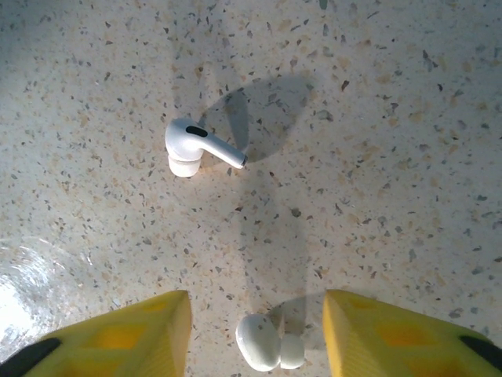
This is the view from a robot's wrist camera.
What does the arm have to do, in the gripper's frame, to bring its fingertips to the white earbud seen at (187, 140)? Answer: 2.5 cm left, then 3.9 cm up, then 4.0 cm forward
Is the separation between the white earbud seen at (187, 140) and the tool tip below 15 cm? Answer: yes
